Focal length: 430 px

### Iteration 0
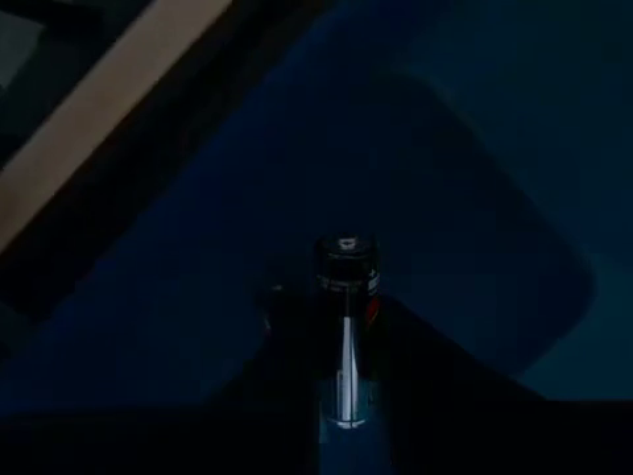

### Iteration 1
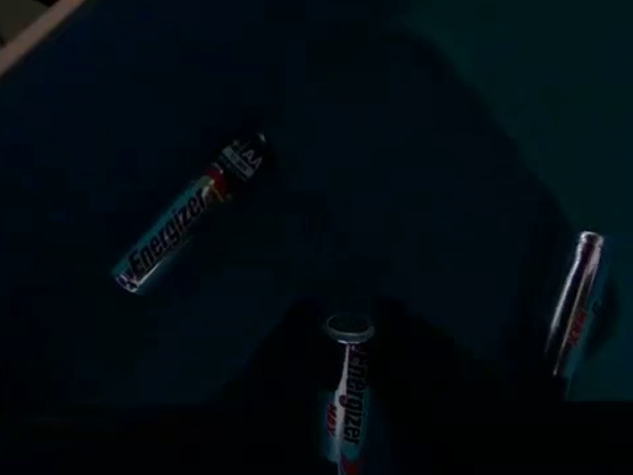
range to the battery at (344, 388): 9.1 cm
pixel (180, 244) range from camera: 10.7 cm
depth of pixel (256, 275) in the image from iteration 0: 13.3 cm
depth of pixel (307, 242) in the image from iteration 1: 11.4 cm
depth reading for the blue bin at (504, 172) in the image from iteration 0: 13.1 cm
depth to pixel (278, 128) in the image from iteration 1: 11.2 cm
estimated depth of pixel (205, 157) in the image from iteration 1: 11.1 cm
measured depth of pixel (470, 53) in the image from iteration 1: 11.1 cm
